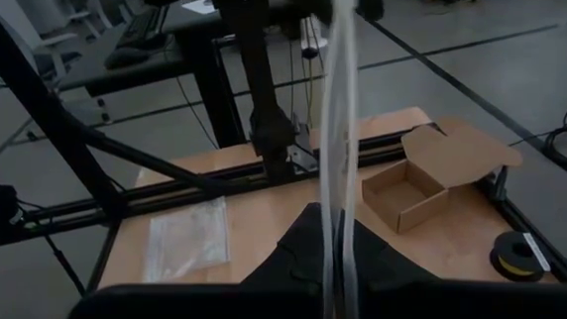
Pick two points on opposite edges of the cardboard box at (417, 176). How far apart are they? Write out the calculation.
Real size ≈ 26.3 cm
Edge pixels: (370, 206), (486, 135)
Size in the image = √((486 − 370)² + (206 − 135)²) = 136 px
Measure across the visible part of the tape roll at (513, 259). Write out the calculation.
Real size ≈ 5.4 cm
Edge pixels: (497, 270), (532, 250)
Size in the image = √((532 − 497)² + (270 − 250)²) = 40 px
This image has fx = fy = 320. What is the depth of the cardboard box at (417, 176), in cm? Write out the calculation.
Distance = focal length × real size / size in the image = 320 × 26.3 / 136 = 61.9 cm
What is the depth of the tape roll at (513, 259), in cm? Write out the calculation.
Distance = focal length × real size / size in the image = 320 × 5.4 / 40 = 43.2 cm
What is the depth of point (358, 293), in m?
0.063
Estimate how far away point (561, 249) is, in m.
1.183
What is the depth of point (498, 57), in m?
2.377
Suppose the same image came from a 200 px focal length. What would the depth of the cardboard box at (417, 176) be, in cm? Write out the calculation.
Distance = focal length × real size / size in the image = 200 × 26.3 / 136 = 38.7 cm
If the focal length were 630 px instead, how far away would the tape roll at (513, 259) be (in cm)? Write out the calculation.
Distance = focal length × real size / size in the image = 630 × 5.4 / 40 = 85.0 cm
